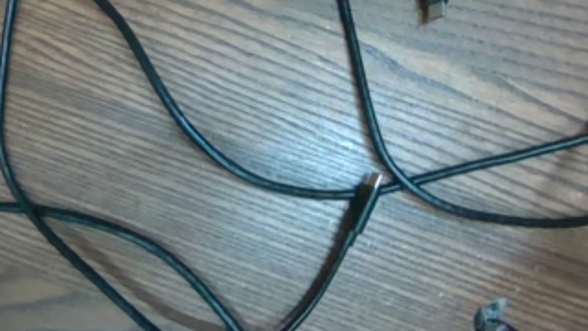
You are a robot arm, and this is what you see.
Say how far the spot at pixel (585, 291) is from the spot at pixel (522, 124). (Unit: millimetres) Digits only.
84

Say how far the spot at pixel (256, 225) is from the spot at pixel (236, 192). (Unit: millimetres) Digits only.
18

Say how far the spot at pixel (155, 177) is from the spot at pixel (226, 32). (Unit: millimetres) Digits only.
79

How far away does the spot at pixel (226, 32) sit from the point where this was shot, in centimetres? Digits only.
29.0

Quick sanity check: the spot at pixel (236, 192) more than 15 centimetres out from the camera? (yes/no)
Yes.

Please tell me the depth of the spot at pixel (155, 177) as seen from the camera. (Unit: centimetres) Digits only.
28.1

